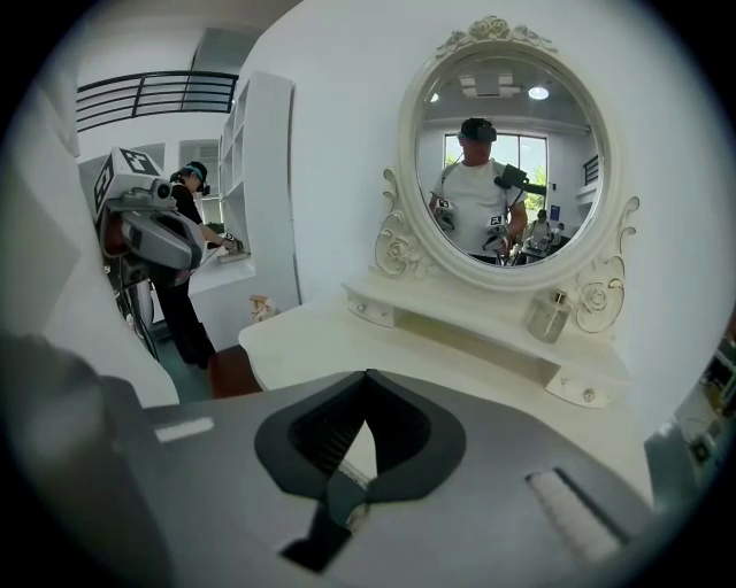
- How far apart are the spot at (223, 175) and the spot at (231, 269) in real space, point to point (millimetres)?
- 843 millimetres.
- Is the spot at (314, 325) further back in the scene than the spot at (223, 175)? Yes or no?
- No.
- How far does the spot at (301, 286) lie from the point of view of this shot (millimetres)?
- 1102 millimetres.
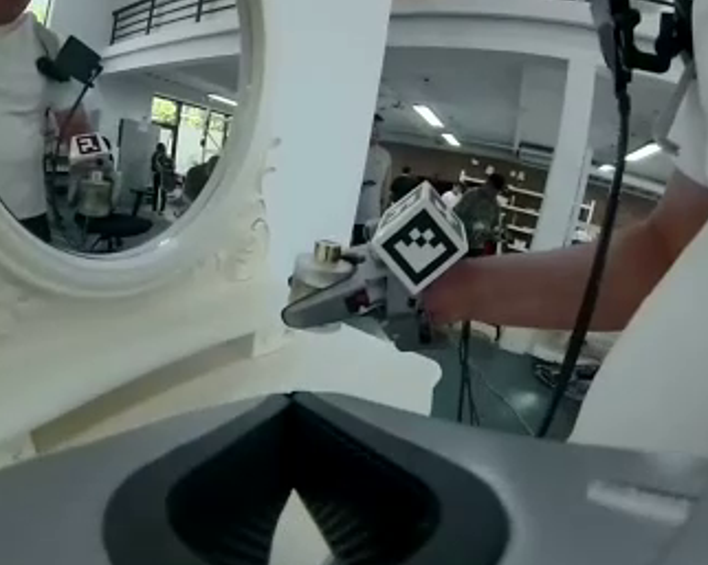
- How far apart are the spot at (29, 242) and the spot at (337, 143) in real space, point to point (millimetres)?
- 830 millimetres.
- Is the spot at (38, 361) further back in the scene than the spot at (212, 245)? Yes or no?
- No.
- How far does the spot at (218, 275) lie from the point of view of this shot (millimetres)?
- 612 millimetres.
